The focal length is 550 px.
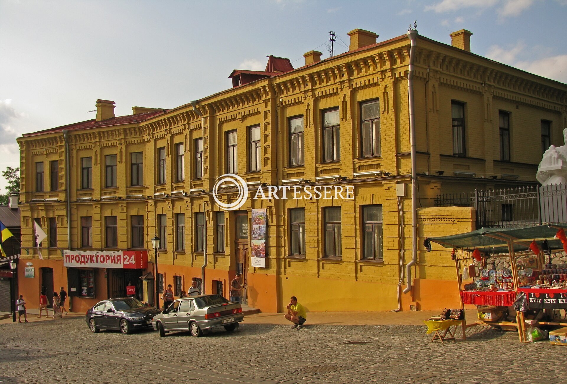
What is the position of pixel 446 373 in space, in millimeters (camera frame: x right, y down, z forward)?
(3040, 3384, 10203)

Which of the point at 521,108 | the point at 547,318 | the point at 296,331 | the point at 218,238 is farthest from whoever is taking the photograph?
the point at 218,238

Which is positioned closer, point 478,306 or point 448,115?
point 478,306

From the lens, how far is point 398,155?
18078 mm

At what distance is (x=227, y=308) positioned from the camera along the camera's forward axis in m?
18.3

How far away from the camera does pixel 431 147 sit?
59.8 feet

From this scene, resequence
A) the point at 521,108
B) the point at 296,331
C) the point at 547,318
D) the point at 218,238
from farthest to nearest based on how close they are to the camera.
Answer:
the point at 218,238 > the point at 521,108 > the point at 296,331 > the point at 547,318

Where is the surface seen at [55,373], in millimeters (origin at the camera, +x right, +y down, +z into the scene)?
(-5724, 4556, 13734)

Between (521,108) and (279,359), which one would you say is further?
(521,108)

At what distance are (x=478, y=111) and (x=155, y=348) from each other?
543 inches

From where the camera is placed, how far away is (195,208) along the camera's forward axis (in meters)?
27.7

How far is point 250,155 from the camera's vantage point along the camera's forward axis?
24375 mm

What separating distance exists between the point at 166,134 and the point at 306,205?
38.3ft

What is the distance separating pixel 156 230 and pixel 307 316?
44.0 feet

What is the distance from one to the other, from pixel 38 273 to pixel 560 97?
31.4 meters

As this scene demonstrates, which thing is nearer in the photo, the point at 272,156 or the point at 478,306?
the point at 478,306

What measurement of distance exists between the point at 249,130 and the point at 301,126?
3.41 metres

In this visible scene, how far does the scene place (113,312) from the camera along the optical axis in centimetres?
2208

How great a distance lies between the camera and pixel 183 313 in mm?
18797

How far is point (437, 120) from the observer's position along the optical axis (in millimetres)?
18453

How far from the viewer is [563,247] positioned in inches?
527

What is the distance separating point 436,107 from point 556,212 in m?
5.16

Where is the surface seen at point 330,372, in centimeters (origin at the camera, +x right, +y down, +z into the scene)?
(96, 368, 1116)
